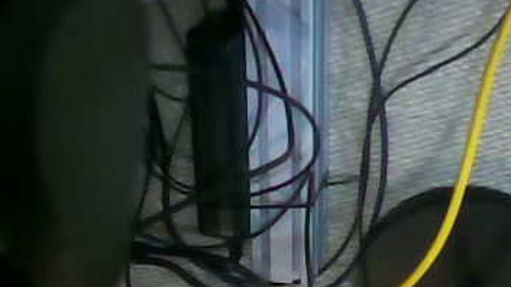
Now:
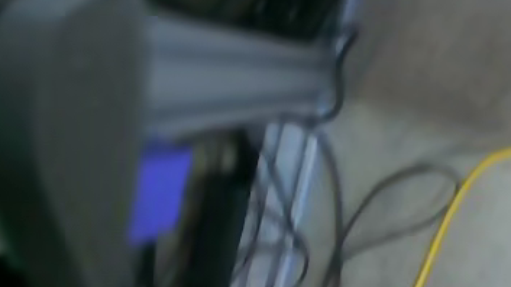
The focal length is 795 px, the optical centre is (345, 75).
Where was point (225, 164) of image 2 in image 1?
[212, 9]
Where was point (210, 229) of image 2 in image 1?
[208, 96]
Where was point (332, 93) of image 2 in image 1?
out of view
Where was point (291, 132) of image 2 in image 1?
out of view
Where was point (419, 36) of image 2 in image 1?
out of view
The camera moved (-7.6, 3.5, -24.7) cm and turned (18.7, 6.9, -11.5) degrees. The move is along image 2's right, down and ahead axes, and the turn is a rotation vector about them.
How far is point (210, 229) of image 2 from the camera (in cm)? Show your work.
Same point in image 1: (208, 96)
Lens distortion: small
Corrected for the turn = (208, 96) rotated by (-18.7, -6.9, 11.5) degrees = (66, 329)
Disparity in x = 66 - 210 = -144 px
Pixels from centre = 66 - 345 = -279 px
Depth = (focal length * move right - pixels from centre * move ahead) / disparity = (795 * (-7.6) - (-279) * (-24.7)) / (-144) = (-6042 - 6891.3) / (-144) = -12933.3 / (-144) = 89.8 cm
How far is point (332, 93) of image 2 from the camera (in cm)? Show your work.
Same point in image 1: out of view, so can't triangulate
Depth: about 91.3 cm
